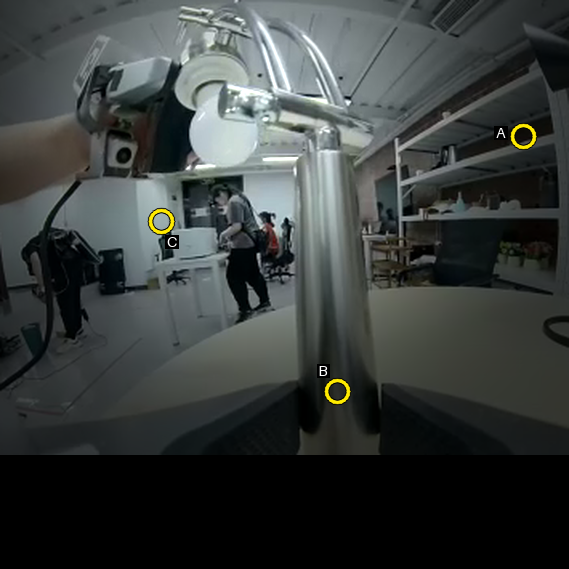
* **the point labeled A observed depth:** 5 ft
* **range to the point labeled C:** 18 ft
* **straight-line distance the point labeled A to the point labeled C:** 20 ft
